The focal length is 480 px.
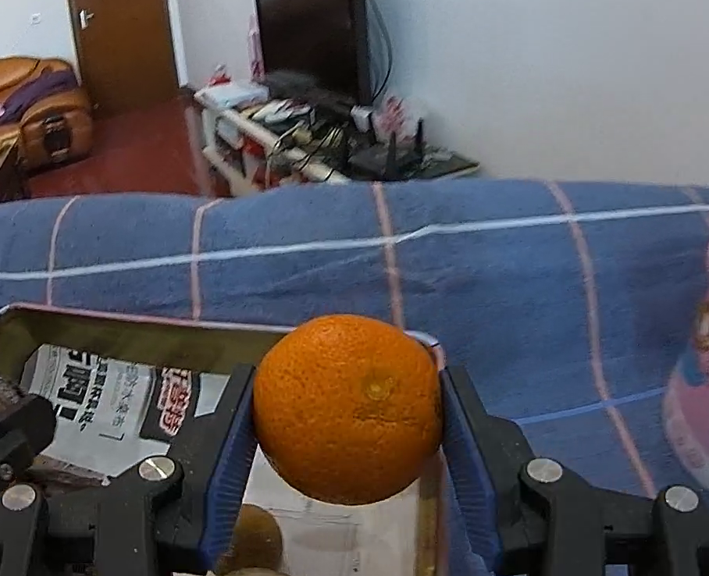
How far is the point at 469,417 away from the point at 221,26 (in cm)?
322.9

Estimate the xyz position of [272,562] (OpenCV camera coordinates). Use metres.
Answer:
(-0.025, 0.088, 0.133)

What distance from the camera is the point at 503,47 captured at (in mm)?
1036

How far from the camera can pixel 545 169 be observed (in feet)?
3.557

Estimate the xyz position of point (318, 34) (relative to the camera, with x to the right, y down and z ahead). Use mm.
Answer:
(-117, -846, 1449)

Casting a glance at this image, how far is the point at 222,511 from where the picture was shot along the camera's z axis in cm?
7.4

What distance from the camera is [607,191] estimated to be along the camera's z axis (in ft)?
0.732

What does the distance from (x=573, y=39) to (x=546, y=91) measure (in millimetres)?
152

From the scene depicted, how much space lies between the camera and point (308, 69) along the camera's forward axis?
1.600 meters

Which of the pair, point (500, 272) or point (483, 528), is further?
point (500, 272)

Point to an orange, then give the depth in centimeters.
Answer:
(347, 407), 9.5 centimeters

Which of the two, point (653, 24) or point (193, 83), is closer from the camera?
point (653, 24)

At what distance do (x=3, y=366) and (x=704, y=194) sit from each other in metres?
0.388

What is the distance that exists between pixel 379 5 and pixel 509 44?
0.556 meters

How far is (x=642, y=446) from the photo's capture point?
0.170 metres

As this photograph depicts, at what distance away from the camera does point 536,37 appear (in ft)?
3.088

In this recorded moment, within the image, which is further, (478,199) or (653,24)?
(653,24)

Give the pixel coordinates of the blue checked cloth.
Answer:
(575, 278)

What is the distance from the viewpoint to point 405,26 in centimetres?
130.1
